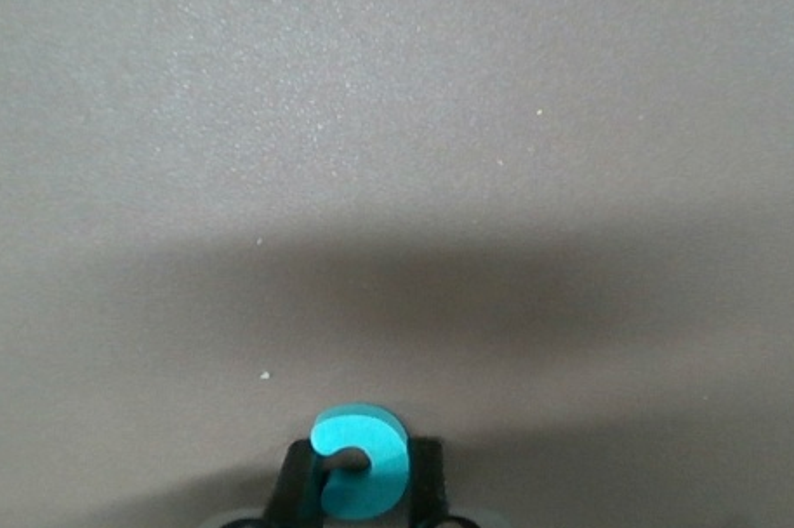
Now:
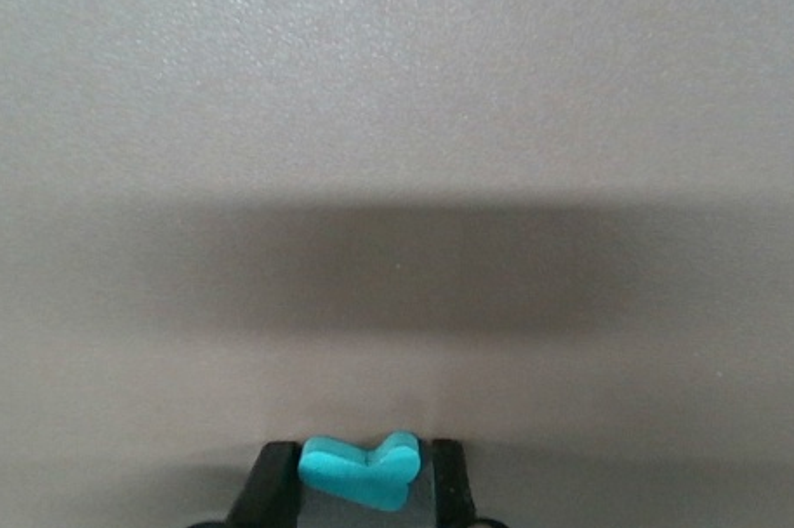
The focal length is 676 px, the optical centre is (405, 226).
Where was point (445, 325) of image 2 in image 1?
[756, 443]
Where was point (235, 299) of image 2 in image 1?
[563, 459]
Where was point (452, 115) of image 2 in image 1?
[733, 254]
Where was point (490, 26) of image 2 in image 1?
[753, 170]
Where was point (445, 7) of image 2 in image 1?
[711, 161]
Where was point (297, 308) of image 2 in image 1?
[621, 455]
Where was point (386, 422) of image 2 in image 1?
out of view
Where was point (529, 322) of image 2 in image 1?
out of view
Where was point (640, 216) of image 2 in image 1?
out of view
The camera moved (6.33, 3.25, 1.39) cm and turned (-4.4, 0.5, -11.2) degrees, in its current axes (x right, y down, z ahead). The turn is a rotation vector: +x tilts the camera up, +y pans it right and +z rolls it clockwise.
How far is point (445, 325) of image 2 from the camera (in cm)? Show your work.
Same point in image 1: (756, 443)
Lens distortion: small
Corrected for the turn = (756, 443) rotated by (4.4, -0.5, 11.2) degrees = (698, 448)
Parallax in x = 698 - 445 = 253 px
Pixels from centre = 698 - 405 = 293 px
Depth = (focal length * move right - pixels from centre * move ahead) / parallax = (676 * 6.33 - 293 * 1.39) / 253 = (4279.08 - 407.27) / 253 = 3871.81 / 253 = 15.3 cm
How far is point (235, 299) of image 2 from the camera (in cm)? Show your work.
Same point in image 1: (563, 459)
Lens distortion: small
Corrected for the turn = (563, 459) rotated by (4.4, -0.5, 11.2) degrees = (511, 427)
Parallax in x = 511 - 235 = 276 px
Pixels from centre = 511 - 405 = 106 px
Depth = (focal length * move right - pixels from centre * move ahead) / parallax = (676 * 6.33 - 106 * 1.39) / 276 = (4279.08 - 147.34) / 276 = 4131.74 / 276 = 15.0 cm
